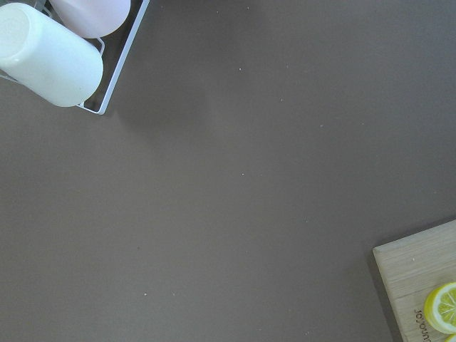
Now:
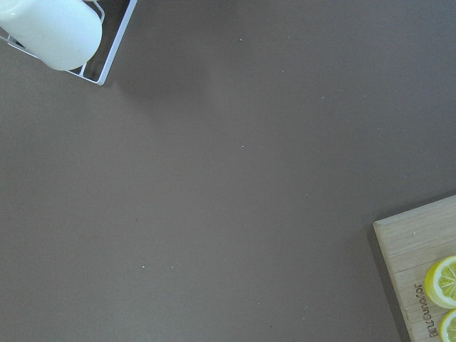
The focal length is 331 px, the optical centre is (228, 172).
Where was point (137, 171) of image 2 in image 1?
[139, 199]
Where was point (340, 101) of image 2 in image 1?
[338, 129]
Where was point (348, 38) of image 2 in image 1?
[346, 67]
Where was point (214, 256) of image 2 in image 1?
[216, 283]
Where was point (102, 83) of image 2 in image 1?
[102, 113]
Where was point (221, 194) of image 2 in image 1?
[222, 221]
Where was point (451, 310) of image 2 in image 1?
[450, 335]
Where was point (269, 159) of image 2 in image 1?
[269, 186]
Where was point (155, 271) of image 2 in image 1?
[157, 298]
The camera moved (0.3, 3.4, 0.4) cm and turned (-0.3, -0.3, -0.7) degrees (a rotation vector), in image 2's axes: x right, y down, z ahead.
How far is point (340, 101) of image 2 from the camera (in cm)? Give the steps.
In image 1: (338, 129)
Lens distortion: small
With the camera's turn undone = (338, 129) rotated by (0.3, 0.3, 0.7) degrees = (341, 129)
Disparity in y = 129 - 101 = 28 px
Pixels from centre = 129 - 172 = -43 px
Depth = (focal length × move down - pixels from centre × move ahead) / disparity = (331 × 3.4 - (-43) × 0.4) / 28 = (1125.4 - (-17.2)) / 28 = 1142.6 / 28 = 40.8 cm
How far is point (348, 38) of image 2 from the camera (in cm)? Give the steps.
In image 1: (346, 67)
Lens distortion: small
With the camera's turn undone = (346, 67) rotated by (0.3, 0.3, 0.7) degrees = (349, 66)
Disparity in y = 66 - 38 = 28 px
Pixels from centre = 66 - 172 = -106 px
Depth = (focal length × move down - pixels from centre × move ahead) / disparity = (331 × 3.4 - (-106) × 0.4) / 28 = (1125.4 - (-42.4)) / 28 = 1167.8 / 28 = 41.7 cm
